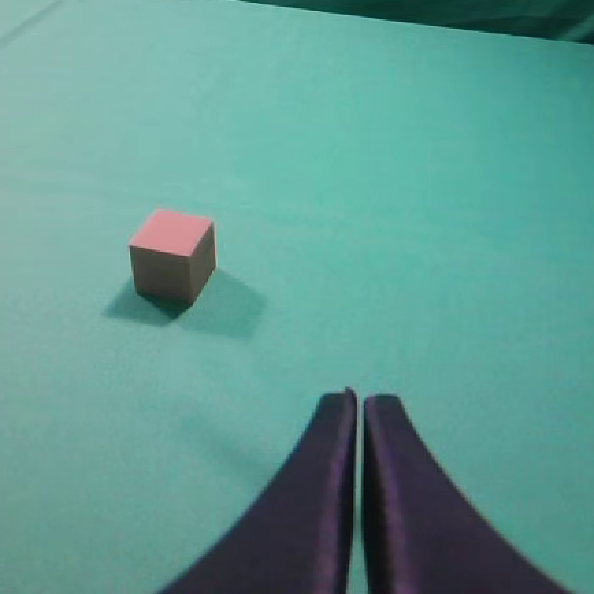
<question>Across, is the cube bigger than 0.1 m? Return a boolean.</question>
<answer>False</answer>
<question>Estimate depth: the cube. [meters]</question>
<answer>0.317 m.</answer>
